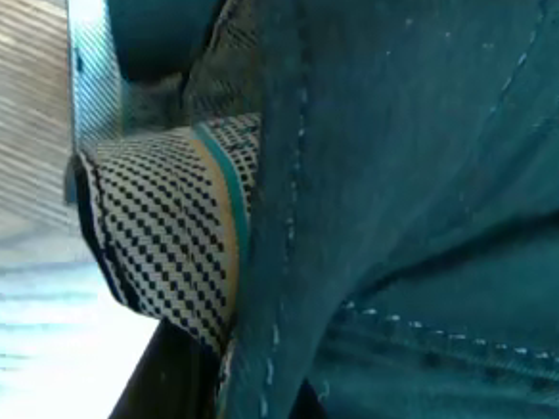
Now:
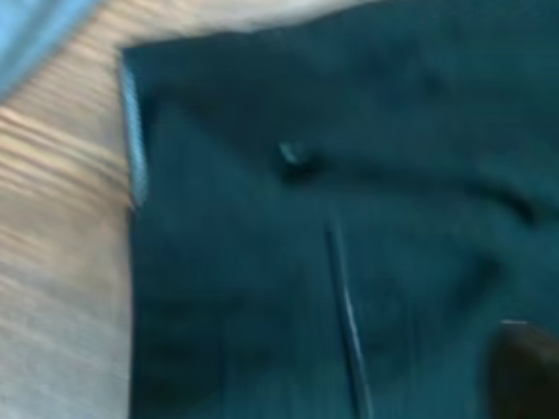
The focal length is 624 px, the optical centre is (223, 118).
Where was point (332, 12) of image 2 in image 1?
out of view
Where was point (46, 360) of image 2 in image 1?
out of view
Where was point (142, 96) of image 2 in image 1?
out of view
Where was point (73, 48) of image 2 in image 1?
out of view
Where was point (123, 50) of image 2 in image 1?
out of view
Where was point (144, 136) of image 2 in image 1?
out of view
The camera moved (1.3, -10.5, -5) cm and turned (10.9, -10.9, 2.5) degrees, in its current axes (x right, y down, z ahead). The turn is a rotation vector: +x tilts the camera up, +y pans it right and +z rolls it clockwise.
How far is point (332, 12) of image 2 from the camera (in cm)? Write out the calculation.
Match in image 1: out of view, so can't triangulate
Depth ≈ 32.9 cm
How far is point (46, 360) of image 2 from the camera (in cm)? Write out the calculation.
Match in image 1: out of view, so can't triangulate
Depth ≈ 30.7 cm
